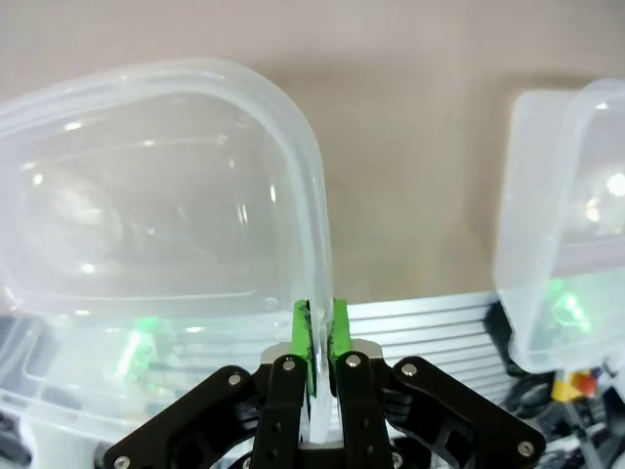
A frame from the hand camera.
> what is distance of the point at 66,241 to the camera
Answer in millimeters. Tell me briefly.
266 mm from the camera.
> distance from camera to the point at 392,312? Answer in millimeters. Tell me briefly.
Approximately 495 mm.
> Tell me if the point at 484,37 is farther away than the point at 591,150.
no
> Work out how far the point at 197,107 is from the camera's viewpoint. Answer in millimeters. Tell me briefly.
I'd estimate 216 mm.
> the depth at the point at 355,146? Answer in millimeters. Tell me briefly.
It's roughly 236 mm from the lens.
> How far into the scene is the point at 113,135, counting from the camera? Answer in millimeters. Tell me briefly.
Somewhere near 222 mm.
